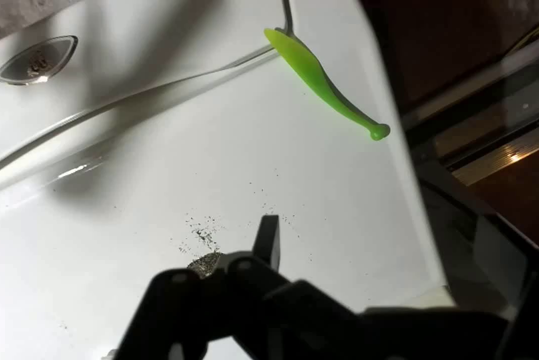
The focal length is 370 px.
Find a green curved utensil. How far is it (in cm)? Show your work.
Location: (291, 49)
Opposite edges: (267, 28), (382, 138)
Apparent span = √((382 - 267)² + (138 - 28)²) = 159 px
True span ≈ 17.8 cm
Distance = focal length × true span / apparent span = 370 × 17.8 / 159 = 41.4 cm
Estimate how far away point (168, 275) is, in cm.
10.7
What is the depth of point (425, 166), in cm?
131.3
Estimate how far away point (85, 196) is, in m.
0.411
